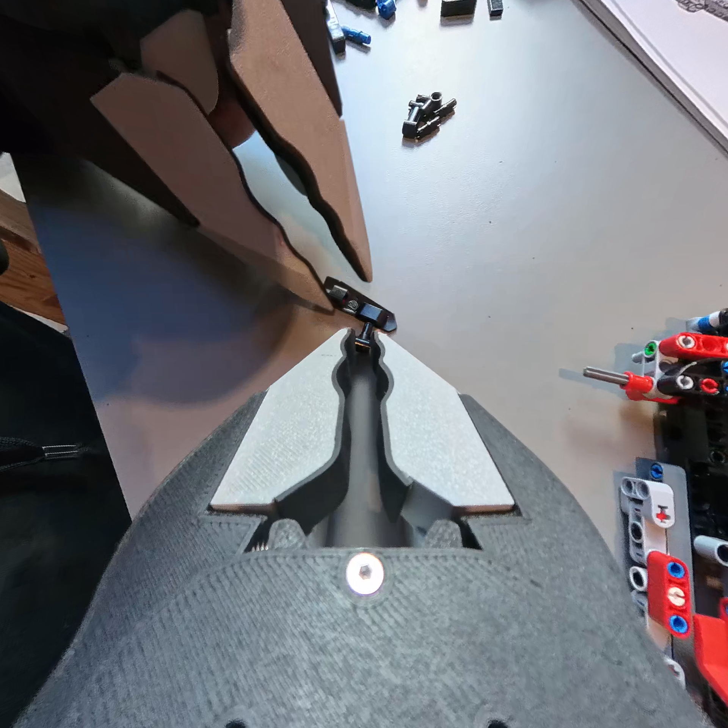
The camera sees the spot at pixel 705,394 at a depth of 111 mm.
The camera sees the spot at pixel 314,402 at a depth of 92 mm.
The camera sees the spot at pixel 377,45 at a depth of 209 mm.
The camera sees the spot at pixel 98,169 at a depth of 204 mm.
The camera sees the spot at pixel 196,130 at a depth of 101 mm.
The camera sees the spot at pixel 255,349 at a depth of 162 mm.
